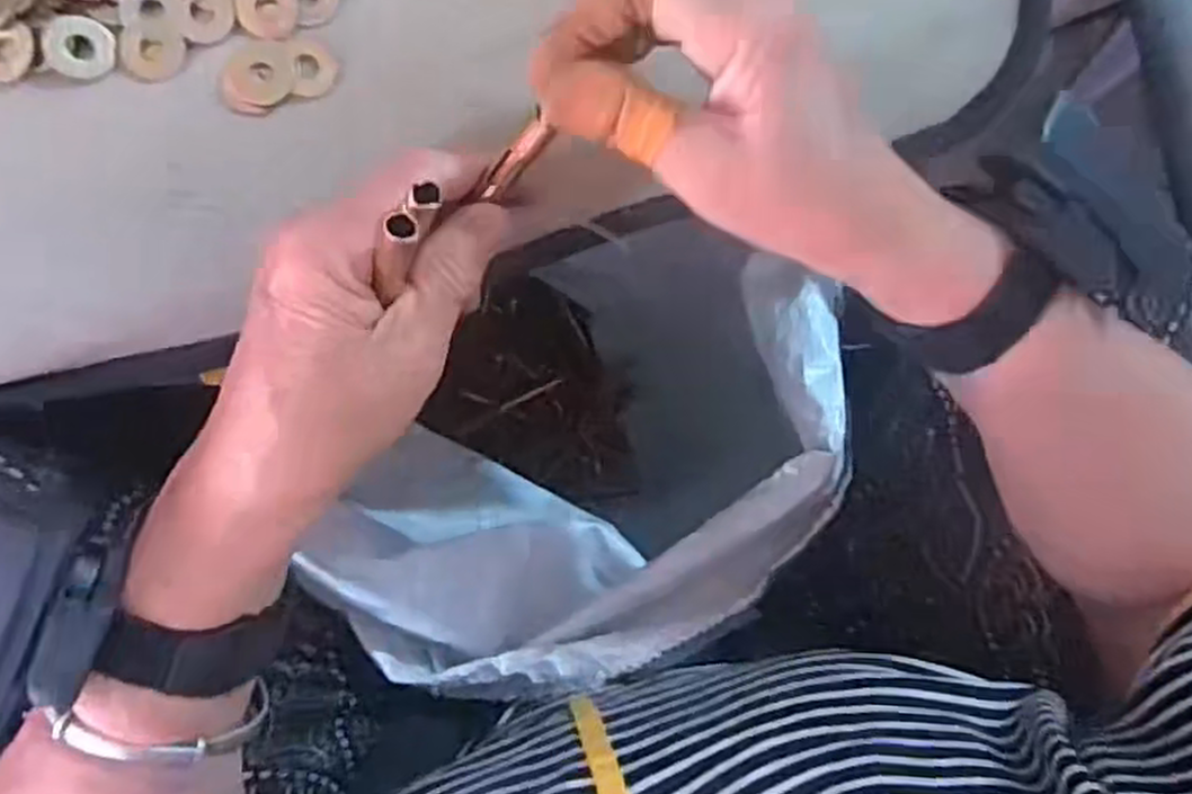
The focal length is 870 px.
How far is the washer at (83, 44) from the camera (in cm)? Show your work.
Edge pixels: (39, 48), (117, 48)
Actual size: about 2.7 cm
Size in pixels = 117 - 39 = 78 px
Distance from the camera = focal length * actual size / size in pixels = 870 * 2.7 / 78 = 30.1 cm
